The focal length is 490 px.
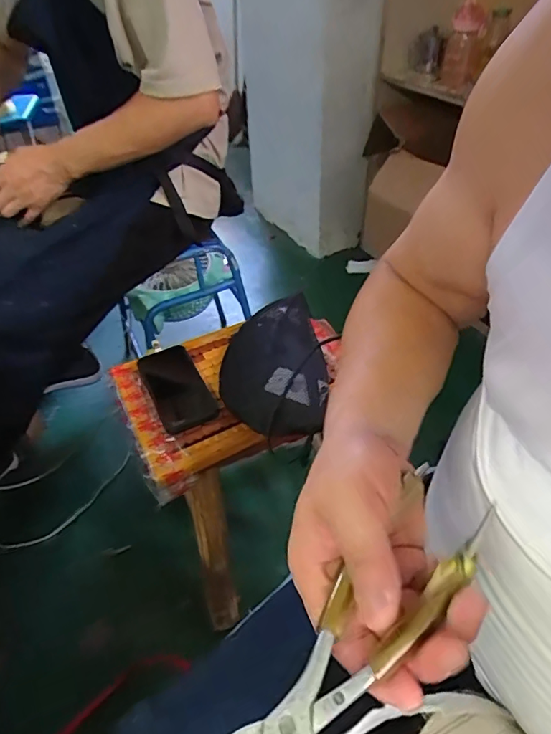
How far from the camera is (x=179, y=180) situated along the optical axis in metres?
0.845

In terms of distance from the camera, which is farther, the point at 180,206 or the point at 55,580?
the point at 55,580

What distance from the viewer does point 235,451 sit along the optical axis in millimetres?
659

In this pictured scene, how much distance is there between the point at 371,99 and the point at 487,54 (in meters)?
0.340

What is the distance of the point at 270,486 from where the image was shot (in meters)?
1.067

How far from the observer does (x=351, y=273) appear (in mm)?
1605

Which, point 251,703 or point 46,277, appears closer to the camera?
point 251,703

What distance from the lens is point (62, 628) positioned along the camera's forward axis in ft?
2.992

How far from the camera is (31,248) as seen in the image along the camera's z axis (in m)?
0.826

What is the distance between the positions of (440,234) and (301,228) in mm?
1706

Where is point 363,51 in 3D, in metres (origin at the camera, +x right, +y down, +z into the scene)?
(0.233, -0.838, 1.298)

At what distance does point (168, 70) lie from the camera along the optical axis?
2.208 ft

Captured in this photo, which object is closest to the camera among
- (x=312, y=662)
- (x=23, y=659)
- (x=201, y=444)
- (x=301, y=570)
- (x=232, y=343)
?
(x=312, y=662)

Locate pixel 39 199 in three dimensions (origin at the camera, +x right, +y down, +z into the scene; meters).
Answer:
(-0.386, -0.274, 0.800)

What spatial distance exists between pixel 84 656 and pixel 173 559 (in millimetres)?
225

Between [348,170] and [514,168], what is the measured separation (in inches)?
52.14

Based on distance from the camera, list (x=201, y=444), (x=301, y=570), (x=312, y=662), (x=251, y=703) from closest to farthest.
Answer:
(x=312, y=662) < (x=301, y=570) < (x=251, y=703) < (x=201, y=444)

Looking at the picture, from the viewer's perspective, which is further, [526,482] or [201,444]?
[201,444]

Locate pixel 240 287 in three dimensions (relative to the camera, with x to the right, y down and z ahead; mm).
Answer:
(-73, -169, 1032)

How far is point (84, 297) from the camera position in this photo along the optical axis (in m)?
0.841

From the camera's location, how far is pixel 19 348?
0.844 m

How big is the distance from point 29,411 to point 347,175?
1.128 metres

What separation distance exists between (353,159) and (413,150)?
0.773 ft
